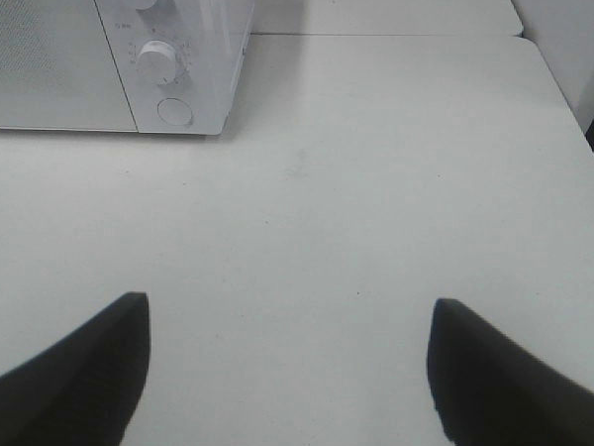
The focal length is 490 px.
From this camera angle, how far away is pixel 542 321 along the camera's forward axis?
397 millimetres

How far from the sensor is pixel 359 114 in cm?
57.3

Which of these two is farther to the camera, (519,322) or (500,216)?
(500,216)

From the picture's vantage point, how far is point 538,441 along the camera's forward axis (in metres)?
0.082

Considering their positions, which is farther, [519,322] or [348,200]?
[348,200]

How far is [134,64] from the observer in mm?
469

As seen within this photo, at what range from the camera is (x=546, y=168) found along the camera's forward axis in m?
0.509

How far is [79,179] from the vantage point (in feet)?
1.676

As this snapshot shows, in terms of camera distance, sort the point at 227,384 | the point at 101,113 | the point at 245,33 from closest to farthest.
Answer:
the point at 227,384 → the point at 101,113 → the point at 245,33

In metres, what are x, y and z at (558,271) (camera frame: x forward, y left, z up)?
(0.428, -0.222, -0.041)

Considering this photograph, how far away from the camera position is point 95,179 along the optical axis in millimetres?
511

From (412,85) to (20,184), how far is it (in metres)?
0.456

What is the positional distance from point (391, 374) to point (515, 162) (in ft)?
0.906

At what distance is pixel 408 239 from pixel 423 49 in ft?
1.090

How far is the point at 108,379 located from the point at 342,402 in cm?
29.4

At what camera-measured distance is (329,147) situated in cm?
53.7

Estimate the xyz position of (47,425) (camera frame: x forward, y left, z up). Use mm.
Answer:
(65, 32, -26)

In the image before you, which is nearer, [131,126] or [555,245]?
[555,245]

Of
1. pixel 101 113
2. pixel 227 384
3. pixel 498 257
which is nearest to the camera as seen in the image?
pixel 227 384

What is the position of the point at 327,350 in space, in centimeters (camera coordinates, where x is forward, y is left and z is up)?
(38.4, -2.3, -9.7)

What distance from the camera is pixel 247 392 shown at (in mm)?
365

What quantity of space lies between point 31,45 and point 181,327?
0.996 feet

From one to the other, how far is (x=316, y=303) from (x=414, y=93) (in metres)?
0.317
